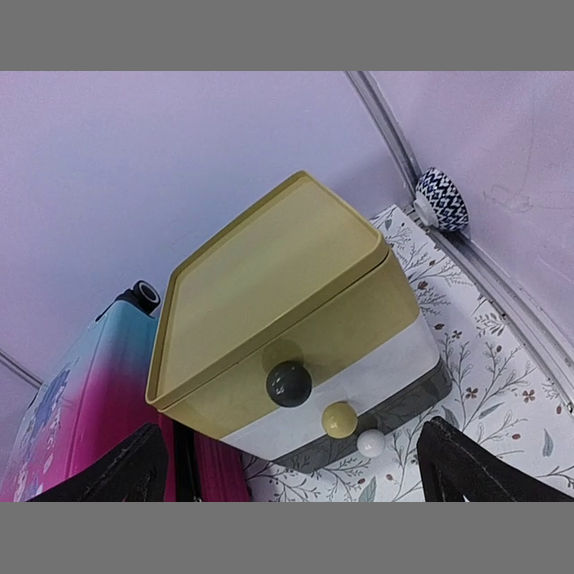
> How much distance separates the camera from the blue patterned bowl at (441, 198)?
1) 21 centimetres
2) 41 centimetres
2
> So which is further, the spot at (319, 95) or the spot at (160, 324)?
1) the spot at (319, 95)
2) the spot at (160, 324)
1
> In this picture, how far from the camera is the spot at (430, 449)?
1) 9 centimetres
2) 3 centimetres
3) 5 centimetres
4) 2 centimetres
1
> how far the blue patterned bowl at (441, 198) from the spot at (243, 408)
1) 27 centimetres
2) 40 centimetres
2
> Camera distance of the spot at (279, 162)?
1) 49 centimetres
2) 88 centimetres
1
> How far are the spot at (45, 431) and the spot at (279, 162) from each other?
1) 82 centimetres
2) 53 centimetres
2
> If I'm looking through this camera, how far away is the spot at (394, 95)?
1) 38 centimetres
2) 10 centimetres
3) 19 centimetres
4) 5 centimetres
1
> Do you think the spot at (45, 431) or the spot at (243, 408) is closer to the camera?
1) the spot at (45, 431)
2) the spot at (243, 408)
2
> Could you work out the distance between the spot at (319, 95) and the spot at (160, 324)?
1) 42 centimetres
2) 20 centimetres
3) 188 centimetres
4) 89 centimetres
1
